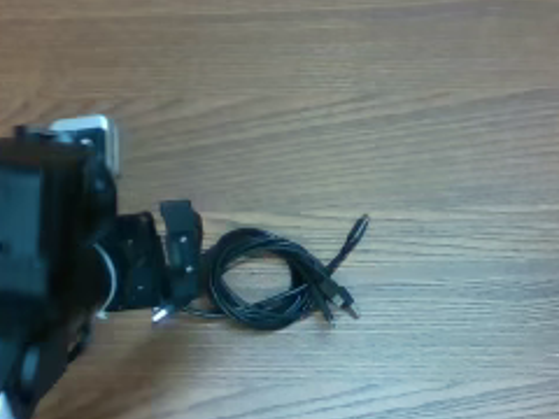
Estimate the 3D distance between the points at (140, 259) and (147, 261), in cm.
0.5
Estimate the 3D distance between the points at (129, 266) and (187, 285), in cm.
4.2
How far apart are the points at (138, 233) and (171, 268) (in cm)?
3.8
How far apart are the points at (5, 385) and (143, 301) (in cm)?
18.9
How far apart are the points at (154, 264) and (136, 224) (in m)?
0.029
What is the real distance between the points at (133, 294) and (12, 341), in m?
0.172
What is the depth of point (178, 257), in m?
0.710
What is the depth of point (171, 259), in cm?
71.2
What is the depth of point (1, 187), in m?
0.564
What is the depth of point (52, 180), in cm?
58.1
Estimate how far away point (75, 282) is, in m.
0.635
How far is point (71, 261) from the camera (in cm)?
64.4
